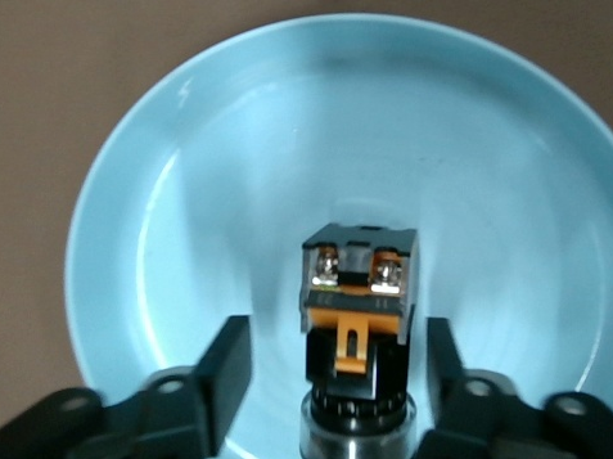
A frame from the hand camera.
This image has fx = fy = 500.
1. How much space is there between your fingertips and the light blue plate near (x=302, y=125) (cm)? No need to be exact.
8
